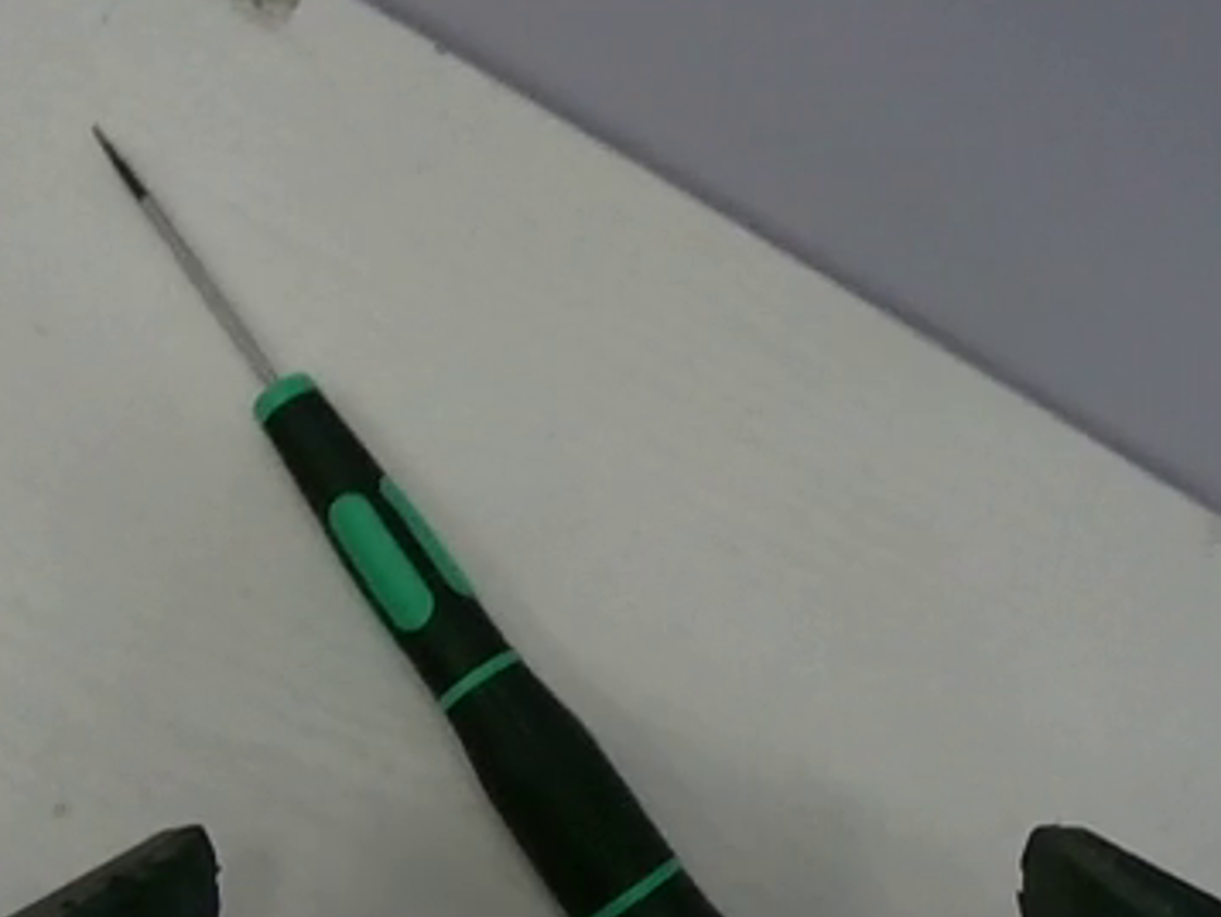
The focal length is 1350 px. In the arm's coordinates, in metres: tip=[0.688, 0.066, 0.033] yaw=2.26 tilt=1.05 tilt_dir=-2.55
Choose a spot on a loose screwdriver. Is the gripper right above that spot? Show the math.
Loose screwdriver: at (477, 679)
Going straight down, the gripper lands at: (579, 870)
Offset right in the picture ≈ -0.013 m
Offset up in the picture ≈ 0.025 m
Picture right, in the arm's axes = (cos(yaw), sin(yaw)) = (cos(2.26), sin(2.26)) = (-0.636, 0.772)
Picture up, in the arm's axes = (-sin(yaw), cos(yaw)) = (-0.772, -0.636)
Move = offset right × picture right + offset up × picture up = -0.013 × (-0.636, 0.772) + 0.025 × (-0.772, -0.636) = (-0.011, -0.026) m
Target = tip + move = (0.688, 0.066) + (-0.011, -0.026) = (0.677, 0.040) m
Distance to move = √((-0.011)² + (-0.026)²) = 0.028 m
Lined up (within 0.02 m)? 0.028 ≥ 0.02, so no
